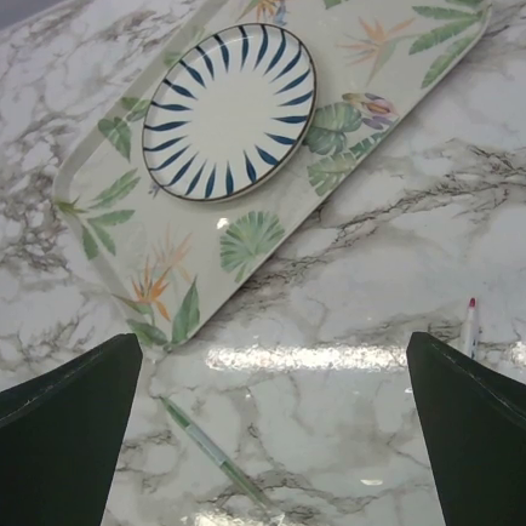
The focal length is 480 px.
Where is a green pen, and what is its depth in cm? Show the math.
Location: (212, 451)
Edge pixels: (159, 398), (275, 514)
Apparent span = √((275 − 159)² + (514 − 398)²) = 164 px
Physical span ≈ 15.1 cm
Distance = focal length × physical span / apparent span = 480 × 15.1 / 164 = 44.2 cm
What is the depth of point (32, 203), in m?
0.611
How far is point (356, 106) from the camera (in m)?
0.443
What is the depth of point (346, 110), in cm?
44.6
